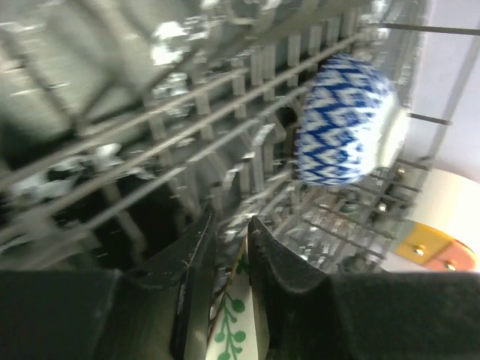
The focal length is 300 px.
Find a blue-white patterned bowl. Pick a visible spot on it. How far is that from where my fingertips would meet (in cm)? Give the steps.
Where the fingertips would meet: at (230, 219), depth ≈ 14.9 cm
Blue-white patterned bowl: at (350, 103), depth ≈ 20.9 cm
Forward = object depth − fingertip depth = 20.9 − 14.9 = 6.0 cm
Right of the fingertips ≈ 8.5 cm
Down from the fingertips ≈ -7.5 cm
Straight-line distance = √(forward² + right² + down²) = √(6.0² + 8.5² + (-7.5)²) = 12.8 cm
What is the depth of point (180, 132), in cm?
14.5
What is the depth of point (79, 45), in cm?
9.7
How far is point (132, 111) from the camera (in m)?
0.12
